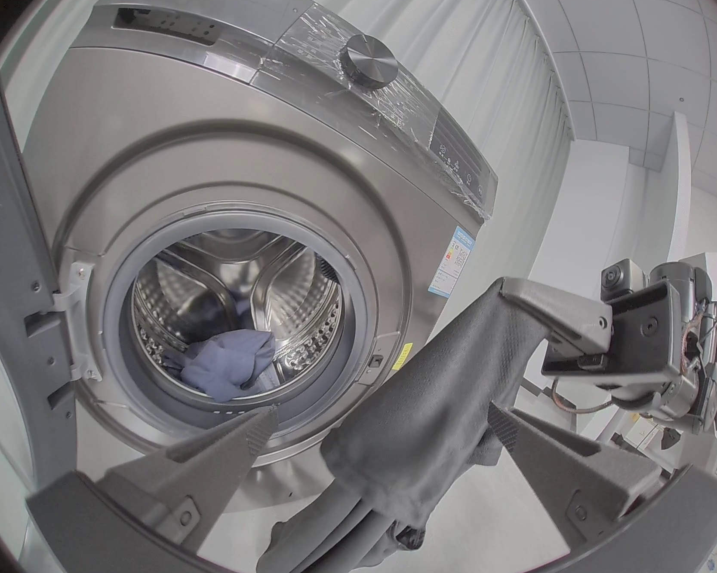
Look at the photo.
Q1. Let me know the depth of pixel (309, 123).
A1. around 17.2 cm

Q2. Checking: how far is the drum at pixel (223, 311) from my camera right now?
A2. around 48.4 cm

Q3. Which sits in front relative to the camera, pixel (576, 280) or pixel (360, 205)?
A3. pixel (360, 205)

Q4. Which sits closer to the camera, pixel (210, 298) or pixel (447, 358), in this frame?
A4. pixel (447, 358)

